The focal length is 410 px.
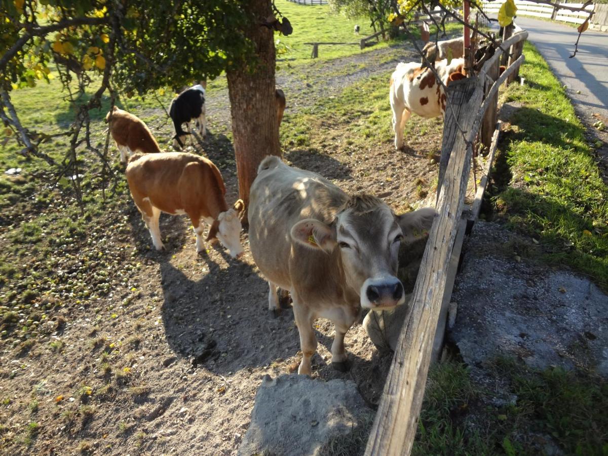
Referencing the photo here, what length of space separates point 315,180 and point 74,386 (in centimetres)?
419

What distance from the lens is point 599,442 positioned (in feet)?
8.20

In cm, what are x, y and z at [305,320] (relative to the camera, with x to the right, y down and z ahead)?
(2, 95, 420)

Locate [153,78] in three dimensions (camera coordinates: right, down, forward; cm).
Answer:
(-160, -159, 438)

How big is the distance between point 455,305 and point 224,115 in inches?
483

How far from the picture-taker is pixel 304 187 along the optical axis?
4812 mm

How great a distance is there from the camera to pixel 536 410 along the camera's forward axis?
2781 mm

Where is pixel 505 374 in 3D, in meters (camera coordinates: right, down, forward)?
(1.50, 1.09, 3.06)

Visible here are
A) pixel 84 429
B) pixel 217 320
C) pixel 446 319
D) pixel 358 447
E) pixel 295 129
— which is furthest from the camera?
pixel 295 129

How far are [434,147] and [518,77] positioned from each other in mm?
3846

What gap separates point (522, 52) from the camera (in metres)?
12.6

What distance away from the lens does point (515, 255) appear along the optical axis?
14.2 feet

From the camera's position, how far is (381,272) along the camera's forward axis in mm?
2982

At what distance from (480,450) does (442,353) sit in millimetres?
906

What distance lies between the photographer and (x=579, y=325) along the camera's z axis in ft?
11.6

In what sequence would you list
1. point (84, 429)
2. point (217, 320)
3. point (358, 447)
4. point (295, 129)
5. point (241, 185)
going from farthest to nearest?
point (295, 129) → point (241, 185) → point (217, 320) → point (84, 429) → point (358, 447)

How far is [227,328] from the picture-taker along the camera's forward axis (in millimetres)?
5949

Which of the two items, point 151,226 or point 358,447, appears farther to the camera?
point 151,226

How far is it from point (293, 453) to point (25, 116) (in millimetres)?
16435

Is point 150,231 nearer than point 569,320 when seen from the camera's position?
No

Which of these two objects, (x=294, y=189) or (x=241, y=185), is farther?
(x=241, y=185)

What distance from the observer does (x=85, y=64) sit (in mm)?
2910

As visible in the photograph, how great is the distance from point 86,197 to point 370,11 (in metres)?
8.36
